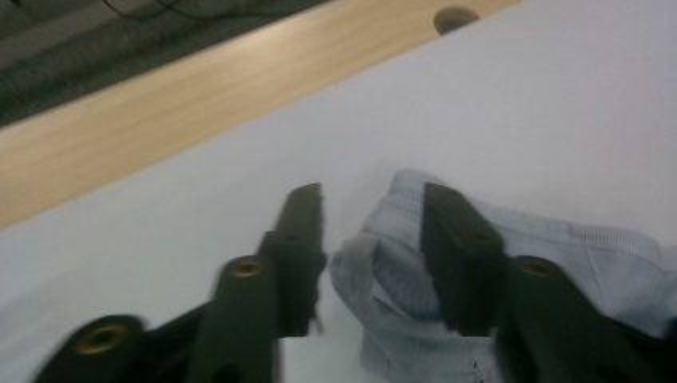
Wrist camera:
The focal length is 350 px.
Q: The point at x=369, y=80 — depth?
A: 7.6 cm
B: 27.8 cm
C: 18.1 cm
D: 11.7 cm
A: B
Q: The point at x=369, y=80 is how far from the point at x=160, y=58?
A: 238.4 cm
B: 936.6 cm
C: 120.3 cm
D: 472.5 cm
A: C
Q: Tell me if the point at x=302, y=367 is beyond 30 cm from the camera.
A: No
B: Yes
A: A
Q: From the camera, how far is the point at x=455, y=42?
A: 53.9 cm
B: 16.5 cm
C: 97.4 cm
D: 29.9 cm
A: D
